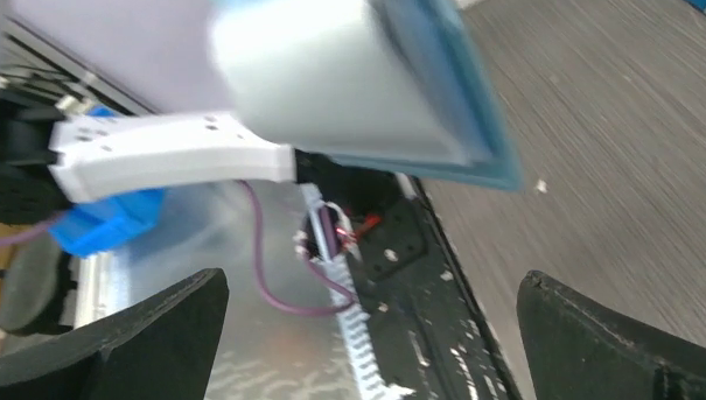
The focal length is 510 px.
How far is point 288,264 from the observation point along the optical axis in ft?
1.959

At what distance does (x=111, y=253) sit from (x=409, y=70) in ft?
2.775

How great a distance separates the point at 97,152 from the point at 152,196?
0.389 m

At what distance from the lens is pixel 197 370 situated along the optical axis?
12.7 cm

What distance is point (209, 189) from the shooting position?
30.32 inches

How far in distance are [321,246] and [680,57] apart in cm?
39.7

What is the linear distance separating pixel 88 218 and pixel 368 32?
30.93 inches

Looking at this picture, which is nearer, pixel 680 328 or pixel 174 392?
pixel 174 392

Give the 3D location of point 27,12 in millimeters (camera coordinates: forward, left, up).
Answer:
(632, 392, 226)

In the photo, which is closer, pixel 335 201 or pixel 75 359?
pixel 75 359

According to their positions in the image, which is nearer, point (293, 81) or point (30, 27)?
point (293, 81)

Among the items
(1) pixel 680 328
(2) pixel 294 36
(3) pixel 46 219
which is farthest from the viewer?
(3) pixel 46 219

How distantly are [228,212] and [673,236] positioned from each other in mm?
541

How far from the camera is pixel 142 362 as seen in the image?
0.099m

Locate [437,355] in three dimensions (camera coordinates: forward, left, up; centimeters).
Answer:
(43.6, -7.4, -13.7)

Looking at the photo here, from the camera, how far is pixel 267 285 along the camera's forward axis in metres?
0.601

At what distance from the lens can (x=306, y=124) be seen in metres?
0.160

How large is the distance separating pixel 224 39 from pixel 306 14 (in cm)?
3.9

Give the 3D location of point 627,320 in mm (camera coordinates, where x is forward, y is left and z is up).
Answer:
(97, -55, -24)

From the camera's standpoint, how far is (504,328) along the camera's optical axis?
1.355 ft

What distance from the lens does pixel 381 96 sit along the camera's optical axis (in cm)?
13.7

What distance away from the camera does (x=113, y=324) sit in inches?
3.92

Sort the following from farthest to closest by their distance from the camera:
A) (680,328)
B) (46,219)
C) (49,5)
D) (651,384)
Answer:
(49,5) → (46,219) → (680,328) → (651,384)
